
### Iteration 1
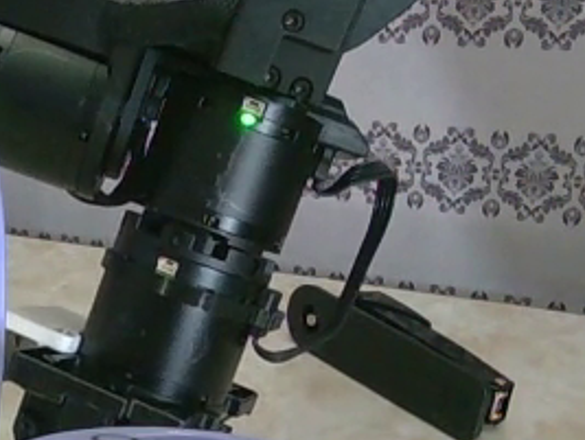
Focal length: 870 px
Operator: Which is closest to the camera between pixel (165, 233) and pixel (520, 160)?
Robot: Pixel (165, 233).
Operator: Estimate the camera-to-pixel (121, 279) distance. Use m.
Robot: 0.285 meters.

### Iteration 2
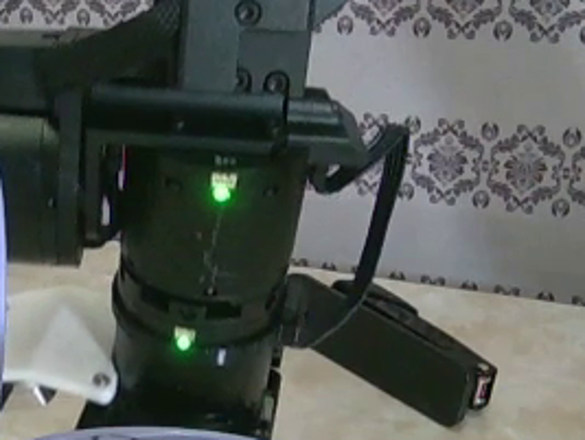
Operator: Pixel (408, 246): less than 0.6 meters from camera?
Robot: No.
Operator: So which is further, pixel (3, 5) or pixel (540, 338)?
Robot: Pixel (3, 5).
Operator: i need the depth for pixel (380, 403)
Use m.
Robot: 0.494 meters.
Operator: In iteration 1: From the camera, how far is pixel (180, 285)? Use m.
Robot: 0.278 meters.
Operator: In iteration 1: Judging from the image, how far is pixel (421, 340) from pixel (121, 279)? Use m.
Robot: 0.262 meters.
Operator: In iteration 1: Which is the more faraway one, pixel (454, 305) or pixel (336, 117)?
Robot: Pixel (454, 305).
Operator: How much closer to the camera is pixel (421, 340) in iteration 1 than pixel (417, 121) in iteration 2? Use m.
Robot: 0.213 meters.
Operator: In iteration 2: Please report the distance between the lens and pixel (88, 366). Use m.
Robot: 0.302 meters.
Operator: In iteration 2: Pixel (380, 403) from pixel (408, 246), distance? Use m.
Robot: 0.275 meters.
